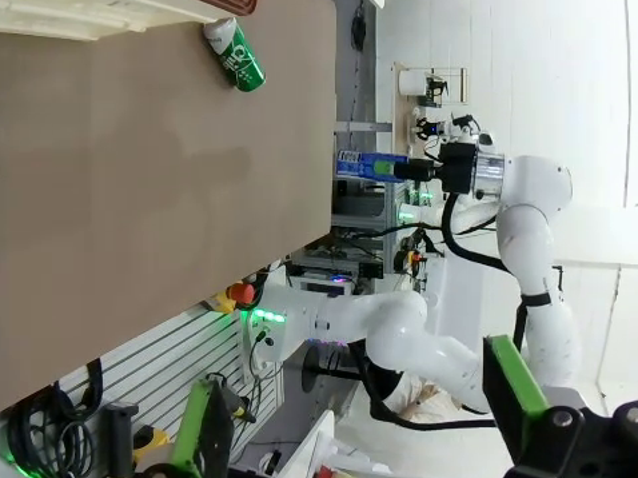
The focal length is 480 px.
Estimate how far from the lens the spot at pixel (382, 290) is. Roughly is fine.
3.0 m
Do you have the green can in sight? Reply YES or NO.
YES
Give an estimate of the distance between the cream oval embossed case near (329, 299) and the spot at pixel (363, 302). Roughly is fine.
Cream oval embossed case not found
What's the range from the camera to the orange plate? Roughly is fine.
Not in this picture
